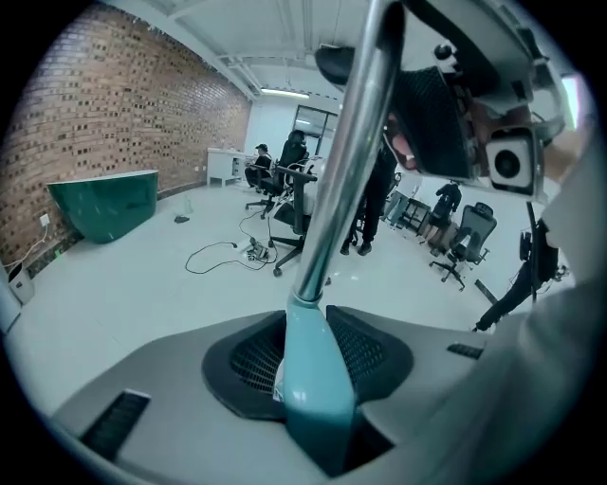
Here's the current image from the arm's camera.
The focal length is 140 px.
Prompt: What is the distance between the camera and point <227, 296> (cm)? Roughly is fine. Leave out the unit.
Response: 76

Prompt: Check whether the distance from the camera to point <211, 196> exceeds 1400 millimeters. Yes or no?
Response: yes

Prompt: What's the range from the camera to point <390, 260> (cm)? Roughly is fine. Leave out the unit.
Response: 168

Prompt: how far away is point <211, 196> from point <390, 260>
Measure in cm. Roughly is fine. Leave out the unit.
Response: 292

